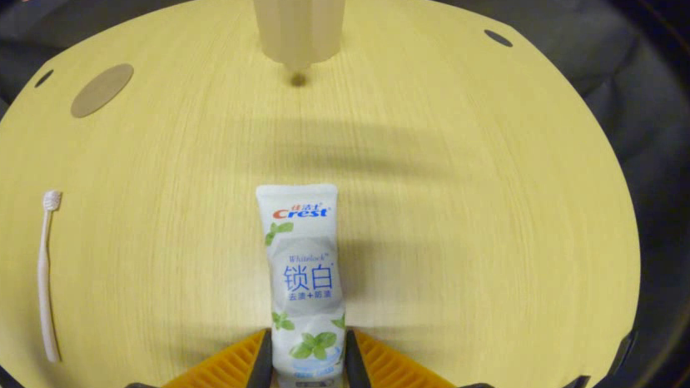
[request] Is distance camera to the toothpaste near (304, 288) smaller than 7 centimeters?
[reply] Nope
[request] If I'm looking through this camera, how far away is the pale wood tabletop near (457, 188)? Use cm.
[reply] Approximately 17.7 centimeters.
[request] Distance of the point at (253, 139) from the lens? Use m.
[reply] Depth: 0.171 meters.
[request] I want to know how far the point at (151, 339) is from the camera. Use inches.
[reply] Maybe 4.4 inches.
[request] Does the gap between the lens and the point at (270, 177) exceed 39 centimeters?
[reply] Nope
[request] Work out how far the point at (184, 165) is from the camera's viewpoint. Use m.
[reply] Estimated at 0.157 meters.
